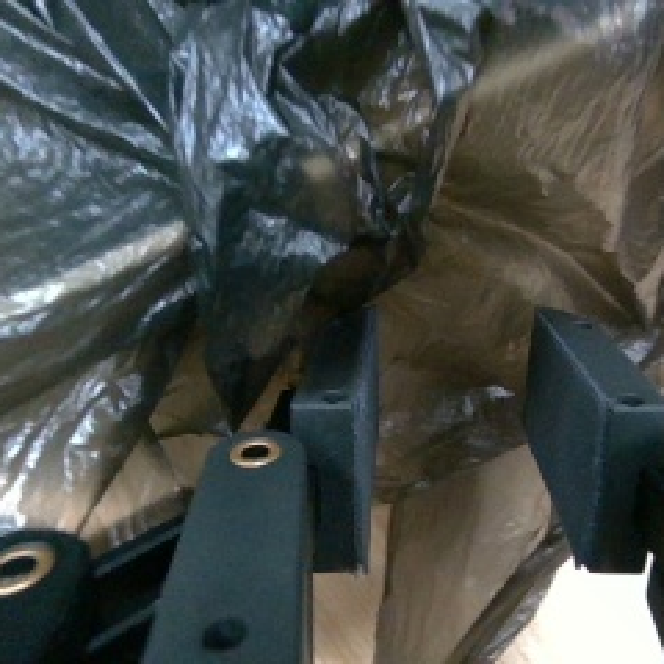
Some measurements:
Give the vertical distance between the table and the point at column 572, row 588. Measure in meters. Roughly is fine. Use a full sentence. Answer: The point at column 572, row 588 is 0.00 metres above the table.
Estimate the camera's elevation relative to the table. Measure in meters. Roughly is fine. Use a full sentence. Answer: The camera is 0.19 metres above the table.
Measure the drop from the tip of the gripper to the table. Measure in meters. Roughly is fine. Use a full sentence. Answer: The fingertips are 0.09 metres off the table.
